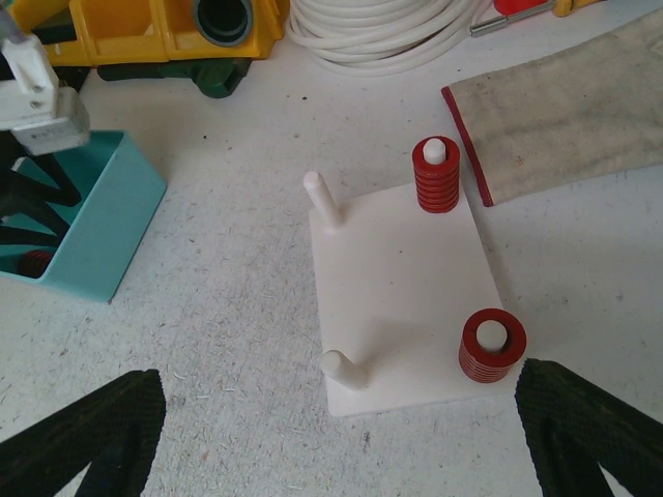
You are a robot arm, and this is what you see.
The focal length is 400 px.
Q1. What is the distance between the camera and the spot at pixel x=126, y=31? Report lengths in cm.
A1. Roughly 50.8 centimeters.

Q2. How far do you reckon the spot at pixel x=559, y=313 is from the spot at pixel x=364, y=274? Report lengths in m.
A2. Roughly 0.129 meters in a straight line.

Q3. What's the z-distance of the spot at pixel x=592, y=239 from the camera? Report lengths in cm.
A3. The spot at pixel x=592, y=239 sits about 27.1 centimeters away.

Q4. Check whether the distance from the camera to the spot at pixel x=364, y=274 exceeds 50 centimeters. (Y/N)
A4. N

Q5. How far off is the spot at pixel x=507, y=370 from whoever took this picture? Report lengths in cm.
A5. Maybe 20.0 centimeters.

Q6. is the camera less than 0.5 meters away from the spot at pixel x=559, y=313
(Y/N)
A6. Y

